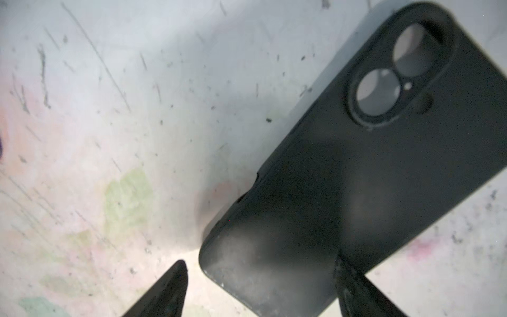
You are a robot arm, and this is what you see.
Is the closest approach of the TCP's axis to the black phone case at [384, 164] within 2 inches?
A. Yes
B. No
B.
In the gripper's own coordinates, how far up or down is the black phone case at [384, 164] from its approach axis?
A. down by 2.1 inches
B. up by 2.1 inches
B.
